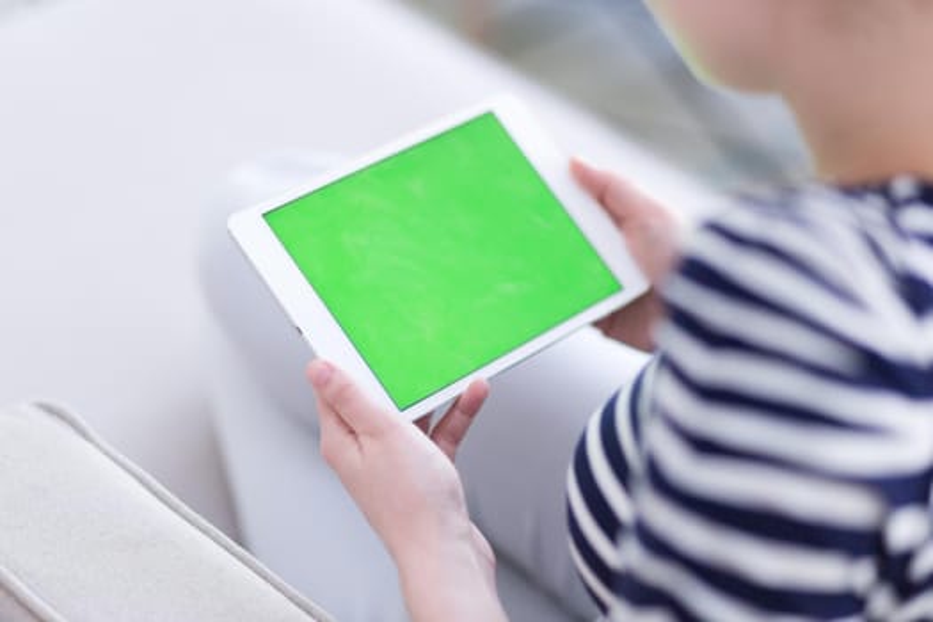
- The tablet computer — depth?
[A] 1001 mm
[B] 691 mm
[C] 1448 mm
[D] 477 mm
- [A]
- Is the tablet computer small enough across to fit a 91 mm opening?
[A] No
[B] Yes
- [A]
